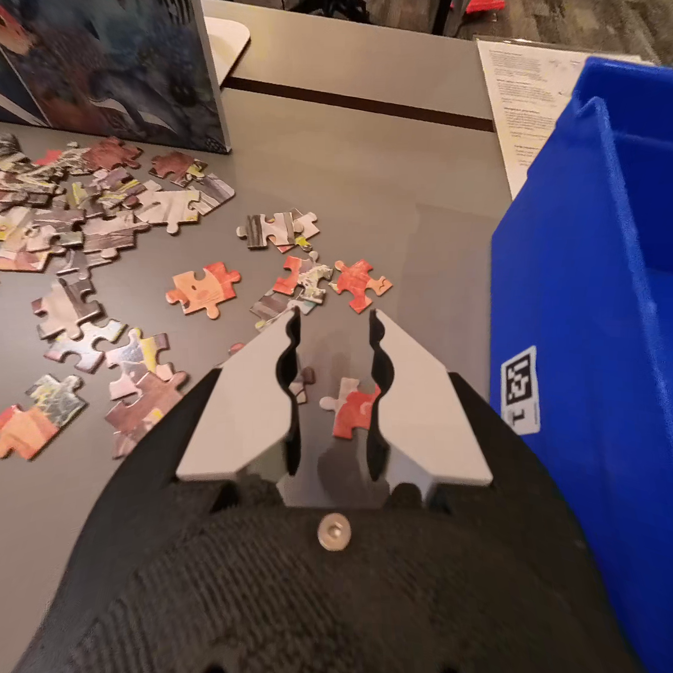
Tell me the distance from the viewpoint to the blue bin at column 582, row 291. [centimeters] 10.6 cm
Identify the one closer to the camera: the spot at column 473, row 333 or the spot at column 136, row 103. the spot at column 473, row 333
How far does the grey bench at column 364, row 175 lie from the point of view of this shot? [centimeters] 24.2 cm
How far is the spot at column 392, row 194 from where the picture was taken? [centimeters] 23.4 cm
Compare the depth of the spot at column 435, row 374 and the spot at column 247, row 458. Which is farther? the spot at column 435, row 374
